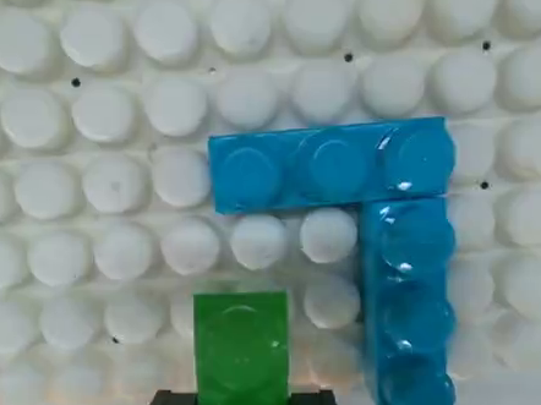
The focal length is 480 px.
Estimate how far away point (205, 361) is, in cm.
13.2
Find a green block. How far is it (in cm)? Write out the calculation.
Pixel: (239, 388)
Edge pixels: (196, 394), (289, 392)
Size in the image = sqrt((289 - 196)**2 + (394 - 392)**2) = 93 px
Physical size ~ 2.6 cm
Depth = focal length * physical size / size in the image = 480 * 2.6 / 93 = 13.4 cm
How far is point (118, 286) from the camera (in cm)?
22.6
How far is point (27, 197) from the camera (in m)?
0.213
